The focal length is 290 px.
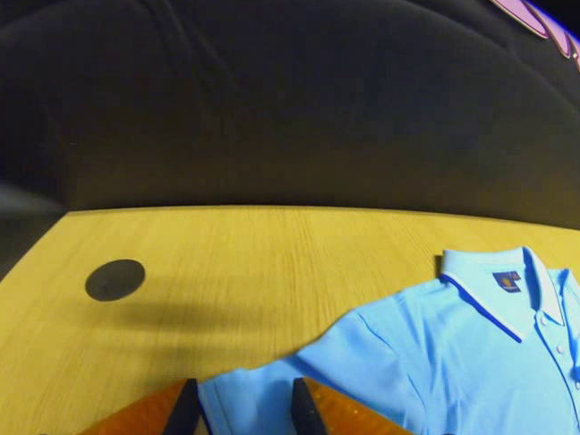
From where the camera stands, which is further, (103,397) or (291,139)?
(291,139)

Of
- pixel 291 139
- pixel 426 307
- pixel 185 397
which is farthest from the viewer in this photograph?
pixel 291 139

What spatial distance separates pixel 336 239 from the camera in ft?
0.877

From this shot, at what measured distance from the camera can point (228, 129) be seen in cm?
23.0

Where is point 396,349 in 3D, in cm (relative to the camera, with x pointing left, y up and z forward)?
(-7.2, -9.1, 15.6)

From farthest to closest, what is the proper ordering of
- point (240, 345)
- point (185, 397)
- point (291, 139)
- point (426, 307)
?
1. point (291, 139)
2. point (426, 307)
3. point (240, 345)
4. point (185, 397)

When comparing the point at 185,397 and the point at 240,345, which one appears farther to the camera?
the point at 240,345

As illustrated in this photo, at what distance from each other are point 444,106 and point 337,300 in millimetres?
219

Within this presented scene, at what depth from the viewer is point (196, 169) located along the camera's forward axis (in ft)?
0.854

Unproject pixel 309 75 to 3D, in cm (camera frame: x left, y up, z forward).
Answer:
(-1.9, 12.8, 20.1)

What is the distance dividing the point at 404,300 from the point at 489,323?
0.284ft

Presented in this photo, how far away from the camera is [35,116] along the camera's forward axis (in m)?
0.173

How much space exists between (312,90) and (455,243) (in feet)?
0.761

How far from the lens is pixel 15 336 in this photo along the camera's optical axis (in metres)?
0.120

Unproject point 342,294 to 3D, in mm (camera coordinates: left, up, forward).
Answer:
(-40, -63, 204)

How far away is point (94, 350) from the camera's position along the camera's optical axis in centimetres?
13.2

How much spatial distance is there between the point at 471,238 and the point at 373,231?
13.7 centimetres

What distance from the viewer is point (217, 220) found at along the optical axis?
0.284 m

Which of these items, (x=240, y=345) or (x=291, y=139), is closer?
(x=240, y=345)

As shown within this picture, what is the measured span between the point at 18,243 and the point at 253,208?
288 mm

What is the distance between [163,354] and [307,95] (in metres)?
0.239

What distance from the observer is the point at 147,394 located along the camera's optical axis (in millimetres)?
116

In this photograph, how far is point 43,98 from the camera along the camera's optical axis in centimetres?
16.3
